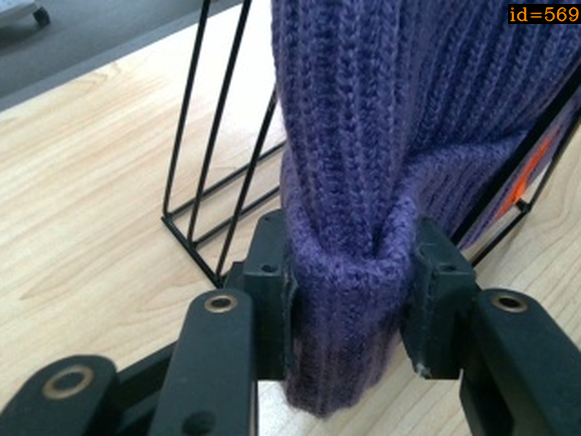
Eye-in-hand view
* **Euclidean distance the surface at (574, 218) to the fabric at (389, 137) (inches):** 10
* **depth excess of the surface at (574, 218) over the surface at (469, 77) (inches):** 7
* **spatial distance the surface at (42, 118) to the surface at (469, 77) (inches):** 14
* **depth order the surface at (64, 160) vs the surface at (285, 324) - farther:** surface at (64, 160)
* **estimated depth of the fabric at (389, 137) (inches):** 3
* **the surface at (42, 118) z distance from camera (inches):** 13
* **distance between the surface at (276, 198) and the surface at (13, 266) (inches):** 7
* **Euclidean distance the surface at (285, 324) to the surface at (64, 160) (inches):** 11
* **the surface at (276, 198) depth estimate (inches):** 11
